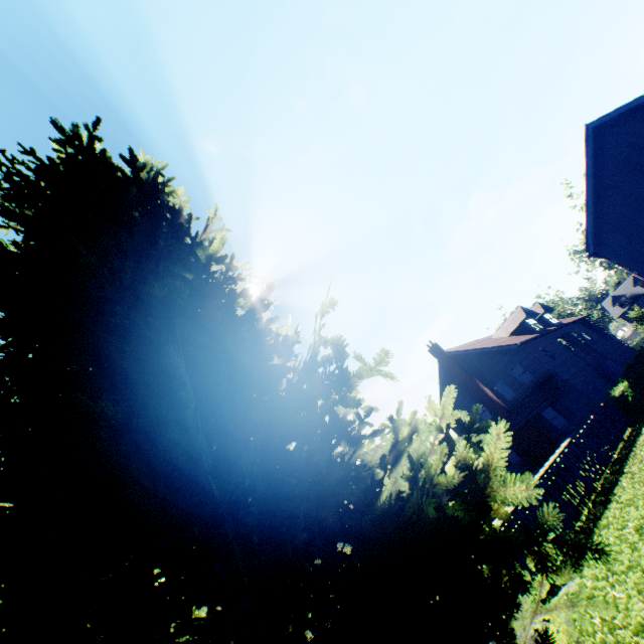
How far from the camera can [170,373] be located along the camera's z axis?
2.94m

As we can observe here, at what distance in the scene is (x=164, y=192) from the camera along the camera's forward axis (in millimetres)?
5055

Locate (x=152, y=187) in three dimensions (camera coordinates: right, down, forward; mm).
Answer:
(-2487, -1970, 4723)

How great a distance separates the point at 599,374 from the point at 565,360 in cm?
320

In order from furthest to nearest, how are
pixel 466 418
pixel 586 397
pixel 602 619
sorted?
pixel 586 397, pixel 602 619, pixel 466 418

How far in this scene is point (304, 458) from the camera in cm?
257

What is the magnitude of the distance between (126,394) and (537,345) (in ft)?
100

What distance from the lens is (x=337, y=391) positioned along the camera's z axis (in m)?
2.16

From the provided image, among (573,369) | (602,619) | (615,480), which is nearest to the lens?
(602,619)

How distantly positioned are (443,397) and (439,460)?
1.68 m

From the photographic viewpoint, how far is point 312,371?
2.22m

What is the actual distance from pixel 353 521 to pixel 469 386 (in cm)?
2877

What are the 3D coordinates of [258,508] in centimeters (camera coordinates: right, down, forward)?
(-41, 119, 206)

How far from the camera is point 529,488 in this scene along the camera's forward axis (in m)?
1.69

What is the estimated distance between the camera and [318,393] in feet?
7.17

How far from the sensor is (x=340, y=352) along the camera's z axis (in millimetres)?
2189

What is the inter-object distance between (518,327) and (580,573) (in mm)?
27554

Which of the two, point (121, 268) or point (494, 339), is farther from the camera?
point (494, 339)

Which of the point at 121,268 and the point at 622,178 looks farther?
the point at 622,178

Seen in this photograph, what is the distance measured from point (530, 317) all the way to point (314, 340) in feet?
119

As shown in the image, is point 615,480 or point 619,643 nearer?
point 619,643

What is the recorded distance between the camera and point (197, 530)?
7.30ft

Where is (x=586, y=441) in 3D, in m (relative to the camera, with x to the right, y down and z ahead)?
(10.30, 4.65, 12.55)
